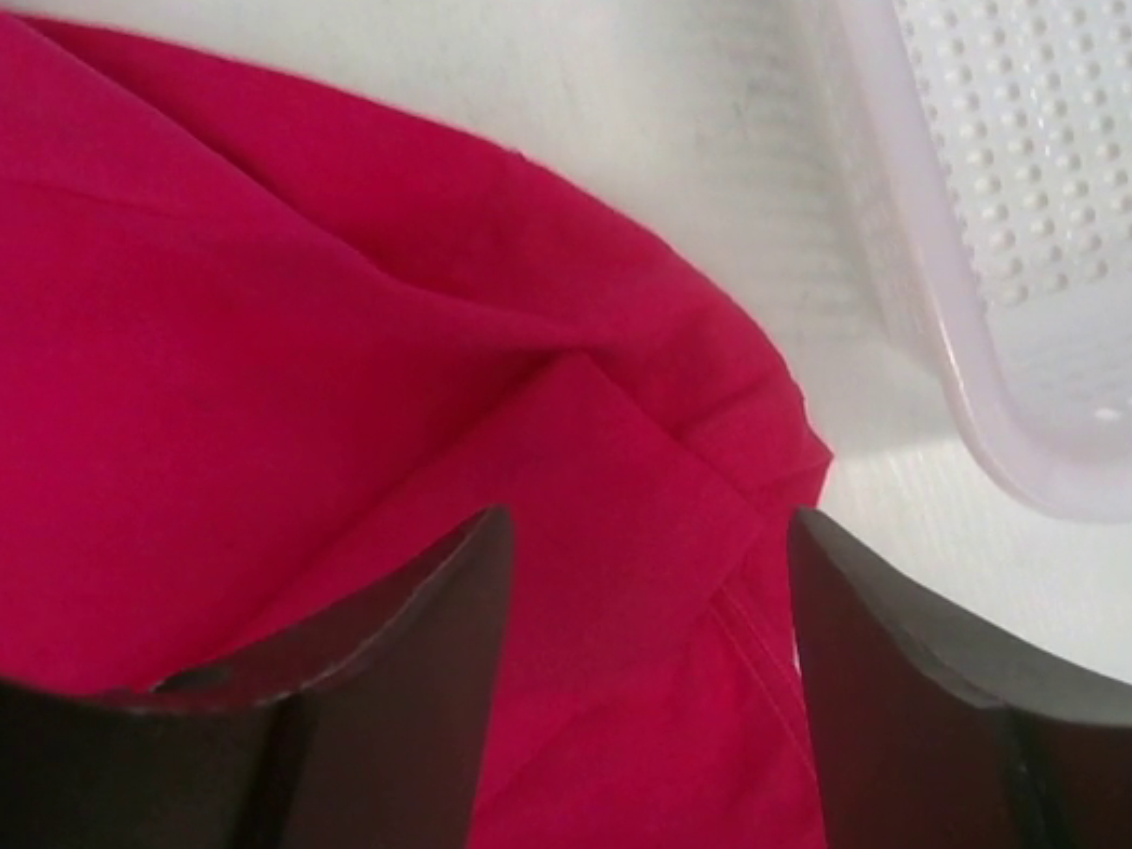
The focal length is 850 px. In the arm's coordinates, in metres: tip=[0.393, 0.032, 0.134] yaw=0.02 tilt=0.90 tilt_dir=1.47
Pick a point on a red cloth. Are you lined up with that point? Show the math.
Red cloth: pixel (286, 325)
Going straight down, the gripper lands at: (593, 490)
Error right in the picture ~ -0.089 m
Error up in the picture ~ 0.049 m
Picture right, in the arm's axes = (cos(yaw), sin(yaw)) = (cos(0.02), sin(0.02)) = (1.000, 0.020)
Picture up, in the arm's axes = (-sin(yaw), cos(yaw)) = (-0.020, 1.000)
Move = error right * picture right + error up * picture up = -0.089 * (1.000, 0.020) + 0.049 * (-0.020, 1.000) = (-0.090, 0.047) m
New position = tip + move = (0.393, 0.032) + (-0.090, 0.047) = (0.303, 0.079) m
Length of the move = sqrt((-0.090)**2 + 0.047**2) = 0.102 m
Lined up (within 0.02 m)? 0.102 >= 0.02, so no
